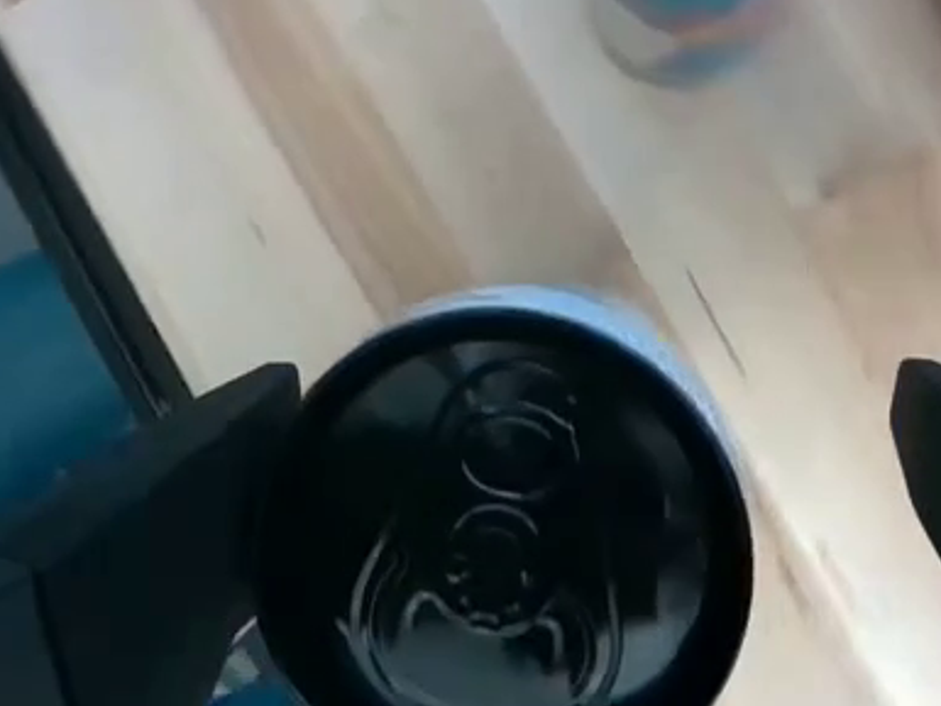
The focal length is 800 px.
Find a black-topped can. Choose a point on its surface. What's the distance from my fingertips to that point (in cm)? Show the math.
Where the fingertips would meet: at (613, 410), depth ≈ 10.9 cm
Black-topped can: at (504, 570), depth ≈ 8.9 cm
Ahead = object depth - fingertip depth = 8.9 - 10.9 = -2.0 cm
Right of the fingertips ≈ -1.4 cm
Down from the fingertips ≈ 1.5 cm
Straight-line distance = sqrt(ahead^2 + right^2 + down^2) = sqrt((-2.0)^2 + (-1.4)^2 + 1.5^2) = 2.9 cm
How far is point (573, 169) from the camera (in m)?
0.24
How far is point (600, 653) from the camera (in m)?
0.09
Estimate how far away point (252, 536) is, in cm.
9.1
